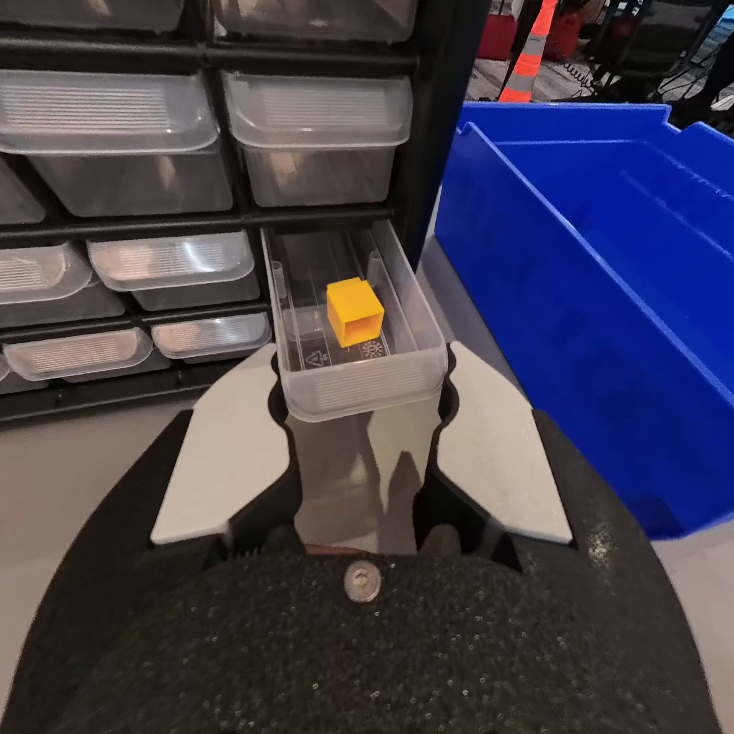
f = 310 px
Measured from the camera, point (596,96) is 218.1 cm away.
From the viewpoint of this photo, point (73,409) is 18.4 cm away.
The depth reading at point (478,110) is 23.6 cm.
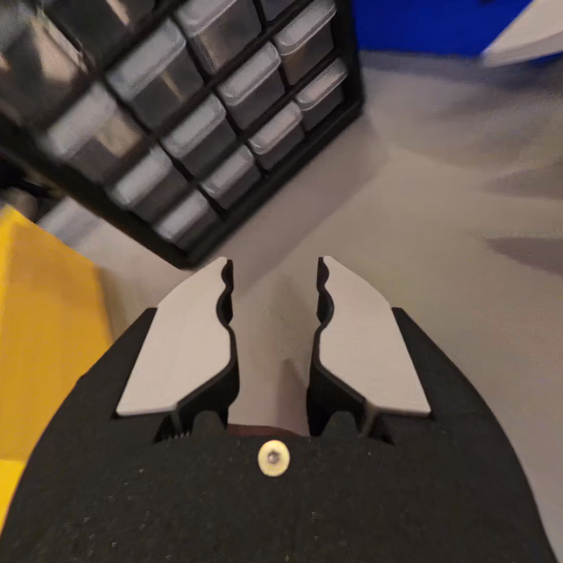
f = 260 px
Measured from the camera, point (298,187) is 26.8 cm away.
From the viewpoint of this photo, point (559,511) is 11.3 cm away.
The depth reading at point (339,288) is 10.2 cm.
